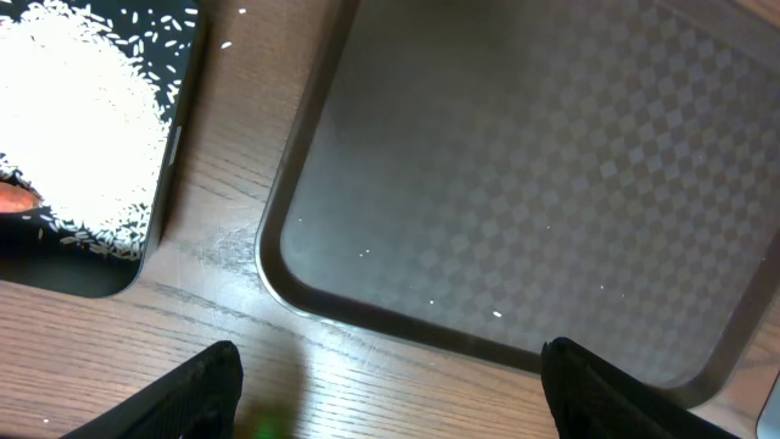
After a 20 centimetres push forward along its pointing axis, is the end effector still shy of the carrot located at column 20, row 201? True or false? false
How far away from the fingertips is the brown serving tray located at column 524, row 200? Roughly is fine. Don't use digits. twenty-two centimetres
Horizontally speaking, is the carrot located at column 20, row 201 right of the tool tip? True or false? false
